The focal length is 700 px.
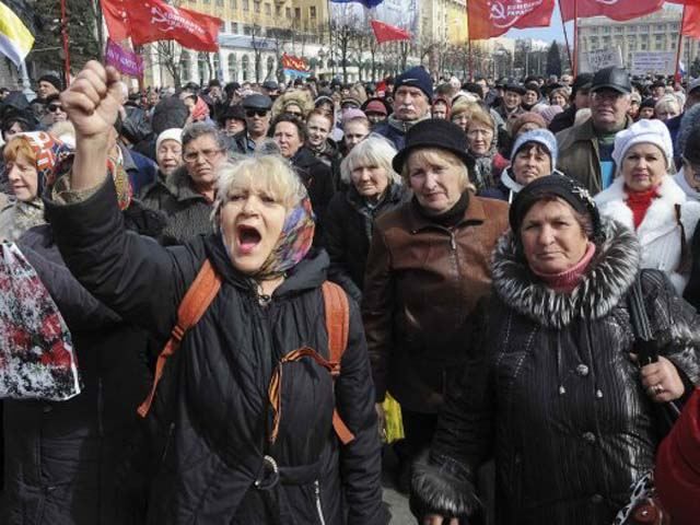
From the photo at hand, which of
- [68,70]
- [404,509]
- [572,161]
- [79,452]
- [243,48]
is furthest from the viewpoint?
[243,48]

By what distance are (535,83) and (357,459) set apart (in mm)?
10552

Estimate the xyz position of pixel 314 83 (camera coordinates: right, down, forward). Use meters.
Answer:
(-1.00, -5.01, 19.61)

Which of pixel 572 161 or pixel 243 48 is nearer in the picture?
pixel 572 161

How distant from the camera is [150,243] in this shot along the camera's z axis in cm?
202

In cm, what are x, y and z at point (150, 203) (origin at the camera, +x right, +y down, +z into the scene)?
(-124, -36, 433)

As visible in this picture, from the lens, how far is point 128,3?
34.0 feet

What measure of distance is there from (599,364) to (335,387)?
82 cm

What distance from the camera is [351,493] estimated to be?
2275 millimetres

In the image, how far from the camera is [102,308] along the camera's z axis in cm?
239

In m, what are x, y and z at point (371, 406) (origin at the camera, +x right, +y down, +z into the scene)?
(0.07, 0.48, 2.33)

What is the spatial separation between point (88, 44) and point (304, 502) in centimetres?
4261

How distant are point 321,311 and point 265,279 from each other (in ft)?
0.65

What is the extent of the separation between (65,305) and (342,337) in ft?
3.13

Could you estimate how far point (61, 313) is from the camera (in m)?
2.36

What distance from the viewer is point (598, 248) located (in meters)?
2.25

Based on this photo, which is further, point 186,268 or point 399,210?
point 399,210

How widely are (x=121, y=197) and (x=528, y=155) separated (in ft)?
8.07

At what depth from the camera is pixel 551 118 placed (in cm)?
819

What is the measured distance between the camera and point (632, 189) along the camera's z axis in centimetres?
359

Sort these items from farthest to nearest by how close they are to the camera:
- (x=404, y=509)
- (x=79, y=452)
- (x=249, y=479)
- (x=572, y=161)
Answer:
(x=572, y=161) > (x=404, y=509) > (x=79, y=452) > (x=249, y=479)

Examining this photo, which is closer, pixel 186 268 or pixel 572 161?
pixel 186 268

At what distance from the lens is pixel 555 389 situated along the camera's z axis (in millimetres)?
2115
